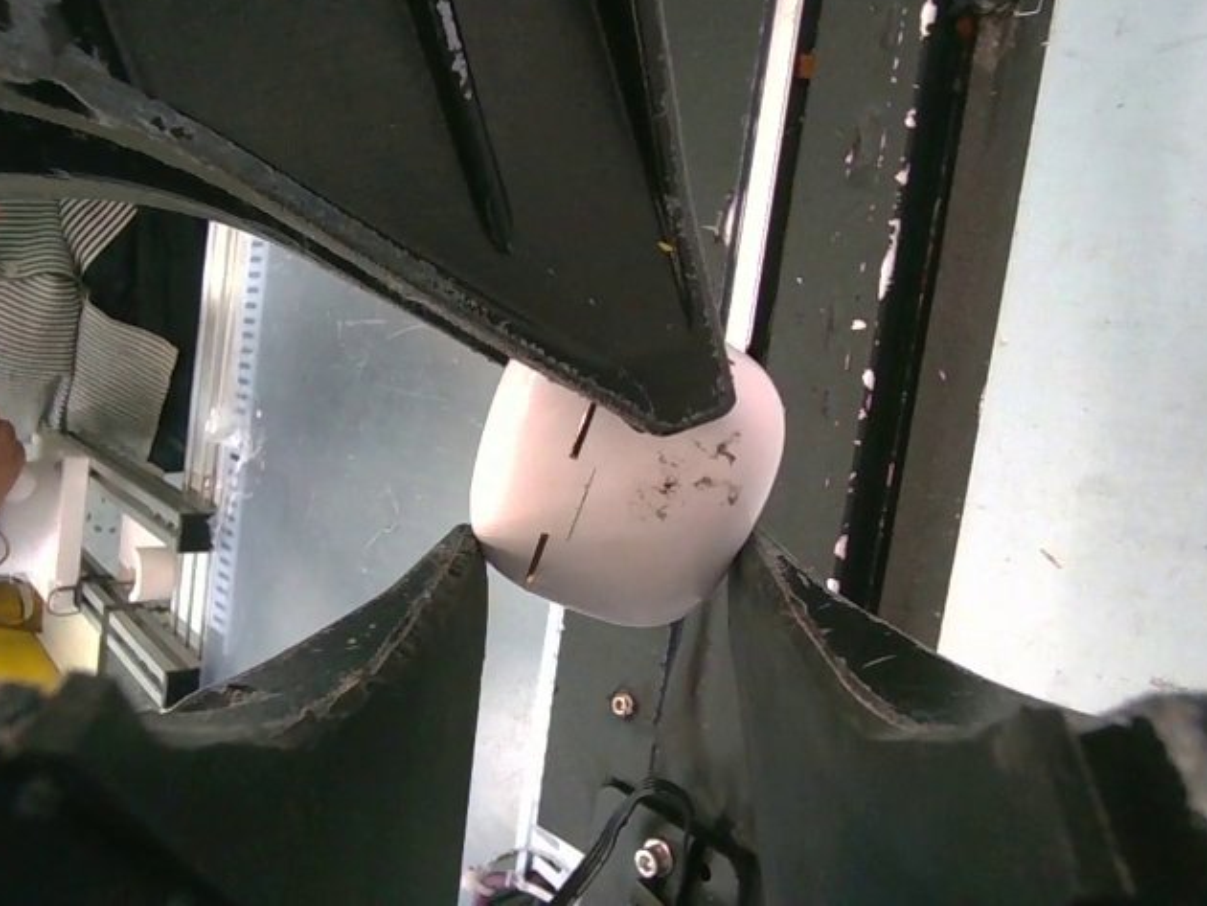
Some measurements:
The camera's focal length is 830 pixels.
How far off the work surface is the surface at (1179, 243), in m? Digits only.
0.00

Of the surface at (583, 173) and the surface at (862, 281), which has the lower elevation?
surface at (862, 281)

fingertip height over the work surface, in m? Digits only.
0.13

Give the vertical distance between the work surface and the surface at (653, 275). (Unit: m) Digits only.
0.16

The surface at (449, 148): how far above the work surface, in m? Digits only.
0.19

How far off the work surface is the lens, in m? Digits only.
0.24

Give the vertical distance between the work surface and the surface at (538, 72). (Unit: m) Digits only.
0.18

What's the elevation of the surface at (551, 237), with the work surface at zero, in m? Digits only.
0.18

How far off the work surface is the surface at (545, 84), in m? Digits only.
0.18

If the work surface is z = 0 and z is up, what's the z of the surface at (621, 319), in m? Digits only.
0.17

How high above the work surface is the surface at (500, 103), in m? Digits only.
0.18

